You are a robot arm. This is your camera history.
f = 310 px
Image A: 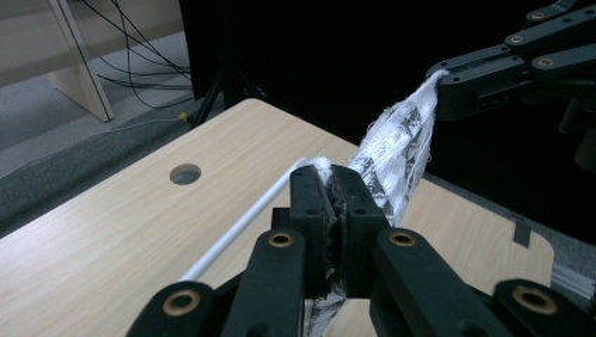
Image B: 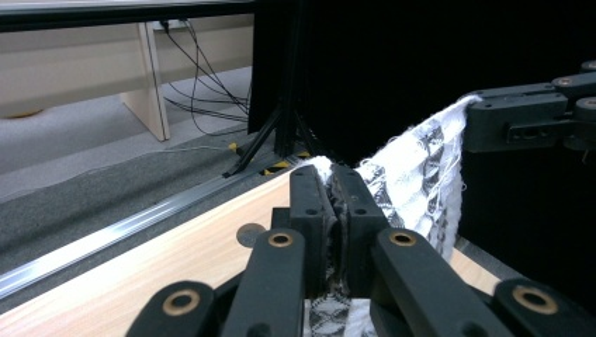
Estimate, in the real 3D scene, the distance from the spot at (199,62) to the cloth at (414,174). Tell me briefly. Roughly 1622 millimeters.
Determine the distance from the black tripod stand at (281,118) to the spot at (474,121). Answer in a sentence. I'd say 1375 millimeters.
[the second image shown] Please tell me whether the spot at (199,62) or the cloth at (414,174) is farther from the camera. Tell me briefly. Farther: the spot at (199,62)
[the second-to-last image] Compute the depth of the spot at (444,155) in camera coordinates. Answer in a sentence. That's 1051 millimeters.
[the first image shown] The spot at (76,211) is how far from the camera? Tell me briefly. Close to 429 millimeters.
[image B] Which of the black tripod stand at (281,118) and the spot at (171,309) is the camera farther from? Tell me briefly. Probably the black tripod stand at (281,118).
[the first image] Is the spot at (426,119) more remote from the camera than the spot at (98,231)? No
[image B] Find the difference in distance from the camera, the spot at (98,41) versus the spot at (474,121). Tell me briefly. 1069 millimeters more distance.
